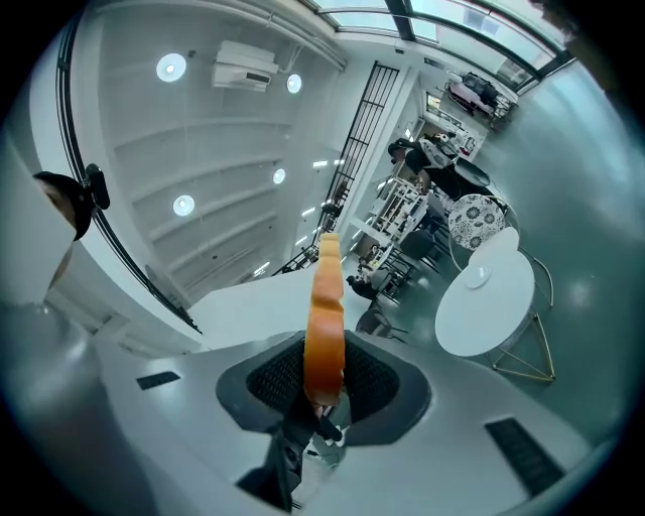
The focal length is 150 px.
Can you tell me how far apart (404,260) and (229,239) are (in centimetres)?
590.2

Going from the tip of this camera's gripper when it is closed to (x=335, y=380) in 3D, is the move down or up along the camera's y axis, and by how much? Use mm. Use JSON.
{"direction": "down", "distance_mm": 23}

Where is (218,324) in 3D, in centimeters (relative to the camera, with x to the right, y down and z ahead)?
(-245.9, 155.5, 299.8)

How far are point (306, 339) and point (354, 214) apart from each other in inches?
225.93

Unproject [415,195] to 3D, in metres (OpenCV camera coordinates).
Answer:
(2.861, -1.943, 4.114)

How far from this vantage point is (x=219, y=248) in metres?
5.074

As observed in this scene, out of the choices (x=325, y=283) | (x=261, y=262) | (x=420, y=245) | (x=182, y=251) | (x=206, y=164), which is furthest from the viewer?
(x=261, y=262)

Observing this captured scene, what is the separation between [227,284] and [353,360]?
298.40 inches

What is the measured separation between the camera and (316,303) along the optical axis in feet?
0.337

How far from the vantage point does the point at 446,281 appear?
6.067 feet

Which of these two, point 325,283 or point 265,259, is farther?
point 265,259

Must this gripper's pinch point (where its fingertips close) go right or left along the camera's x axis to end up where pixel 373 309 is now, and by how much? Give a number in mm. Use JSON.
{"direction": "right", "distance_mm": 689}

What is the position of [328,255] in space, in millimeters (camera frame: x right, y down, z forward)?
(4, -2, 122)

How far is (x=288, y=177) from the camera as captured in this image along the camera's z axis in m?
5.598

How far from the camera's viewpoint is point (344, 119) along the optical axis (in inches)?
151.68

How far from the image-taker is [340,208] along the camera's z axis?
591.2 cm

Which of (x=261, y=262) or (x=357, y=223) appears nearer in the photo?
(x=357, y=223)

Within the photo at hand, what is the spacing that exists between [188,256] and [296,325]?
4300mm

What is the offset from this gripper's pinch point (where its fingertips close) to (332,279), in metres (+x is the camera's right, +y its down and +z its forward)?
(0.013, -0.037, 0.004)

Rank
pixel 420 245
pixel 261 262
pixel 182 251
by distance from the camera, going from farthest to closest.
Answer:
pixel 261 262 → pixel 182 251 → pixel 420 245

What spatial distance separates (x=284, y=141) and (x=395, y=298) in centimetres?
608.6

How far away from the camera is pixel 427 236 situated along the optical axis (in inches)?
74.37

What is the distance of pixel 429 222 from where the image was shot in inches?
83.39

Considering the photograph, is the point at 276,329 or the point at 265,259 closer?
the point at 276,329

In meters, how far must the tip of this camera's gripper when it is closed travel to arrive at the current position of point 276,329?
3.631

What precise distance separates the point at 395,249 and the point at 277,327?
3.447 metres

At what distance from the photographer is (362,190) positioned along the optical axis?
482.1 centimetres
